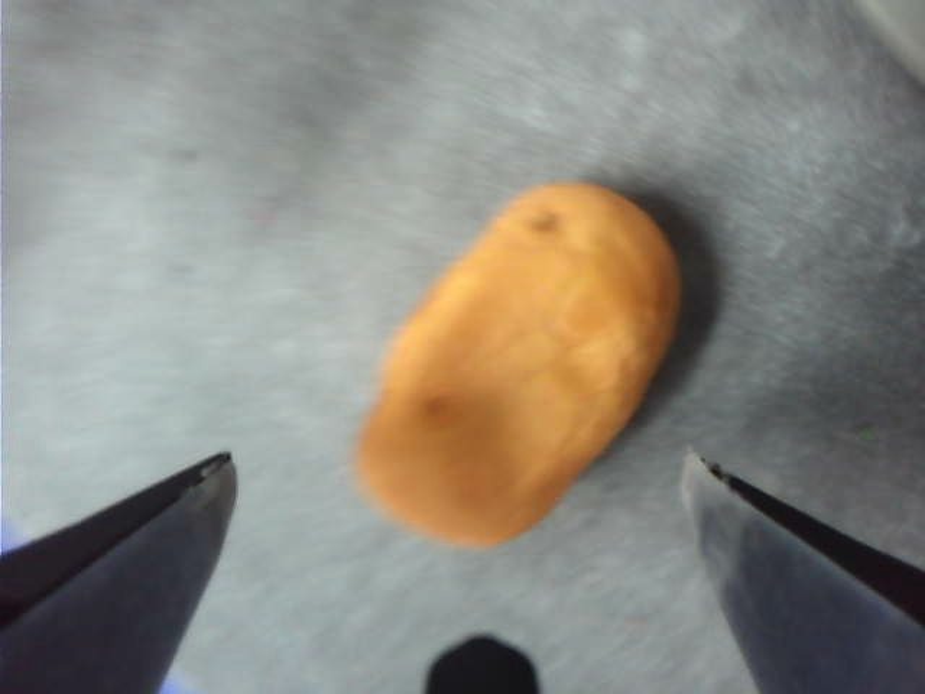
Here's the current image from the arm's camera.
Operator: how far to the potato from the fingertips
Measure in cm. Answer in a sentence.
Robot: I'd put it at 2.7 cm.
